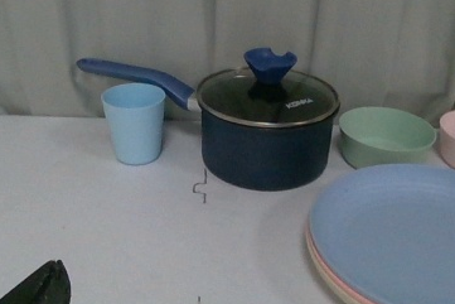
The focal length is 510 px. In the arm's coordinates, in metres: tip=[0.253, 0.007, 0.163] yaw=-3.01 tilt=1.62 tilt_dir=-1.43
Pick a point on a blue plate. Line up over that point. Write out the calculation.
Blue plate: at (408, 233)
Where the gripper would land: below the image
Offset right in the image ≈ 0.191 m
Offset up in the image ≈ 0.331 m
Image right, in the arm's axes = (cos(yaw), sin(yaw)) = (cos(-3.01), sin(-3.01)) = (-0.991, -0.131)
Image up, in the arm's axes = (-sin(yaw), cos(yaw)) = (0.131, -0.991)
Move = offset right × image right + offset up × image up = 0.191 × (-0.991, -0.131) + 0.331 × (0.131, -0.991) = (-0.146, -0.353) m
Target = tip + move = (0.253, 0.007) + (-0.146, -0.353) = (0.107, -0.346) m
Distance to move = √((-0.146)² + (-0.353)²) = 0.382 m
Lined up before moving (within 0.02 m)? 0.382 ≥ 0.02, so no
